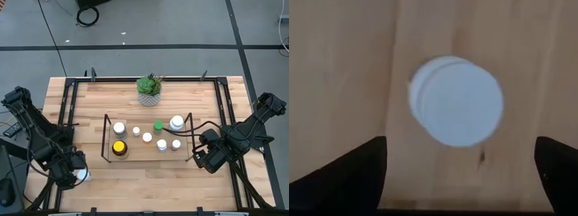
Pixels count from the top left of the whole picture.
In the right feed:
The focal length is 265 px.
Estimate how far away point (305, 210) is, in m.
0.05
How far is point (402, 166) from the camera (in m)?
0.24
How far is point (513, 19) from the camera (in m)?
0.23
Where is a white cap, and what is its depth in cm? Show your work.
Position in the image: (456, 101)
Endpoints: (436, 139), (474, 64)
Size in the image = sqrt((474 - 436)^2 + (139 - 64)^2) = 84 px
Physical size: about 4.3 cm
Distance from the camera = focal length * physical size / size in the image = 265 * 4.3 / 84 = 13.6 cm
